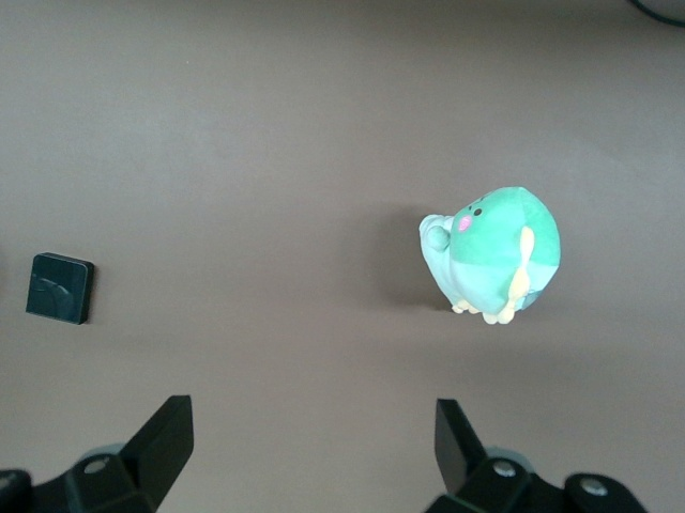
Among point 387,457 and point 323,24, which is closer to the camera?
point 323,24

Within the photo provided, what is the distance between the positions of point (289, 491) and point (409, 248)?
0.39 m

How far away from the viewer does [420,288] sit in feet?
1.84

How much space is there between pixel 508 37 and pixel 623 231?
0.974 feet

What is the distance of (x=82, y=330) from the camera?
0.56 metres

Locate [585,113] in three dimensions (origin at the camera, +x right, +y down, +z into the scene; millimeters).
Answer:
(313, -188, 534)

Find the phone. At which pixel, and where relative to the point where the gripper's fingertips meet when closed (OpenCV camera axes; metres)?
(61,286), offset (-0.365, -0.022, 0.380)

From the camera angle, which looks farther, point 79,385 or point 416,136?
point 79,385

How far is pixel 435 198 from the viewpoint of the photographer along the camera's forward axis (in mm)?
546

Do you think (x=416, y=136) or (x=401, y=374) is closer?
(x=416, y=136)

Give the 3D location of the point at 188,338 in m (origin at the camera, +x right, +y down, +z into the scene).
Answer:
(-0.214, 0.110, 0.566)

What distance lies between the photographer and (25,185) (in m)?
0.54

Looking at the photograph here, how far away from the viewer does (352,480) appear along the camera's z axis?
592mm

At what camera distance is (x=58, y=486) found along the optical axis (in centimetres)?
10.3

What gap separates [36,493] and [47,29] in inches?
24.38

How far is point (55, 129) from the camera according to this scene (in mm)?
533

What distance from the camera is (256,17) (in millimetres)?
518

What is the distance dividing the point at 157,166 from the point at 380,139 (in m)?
0.29
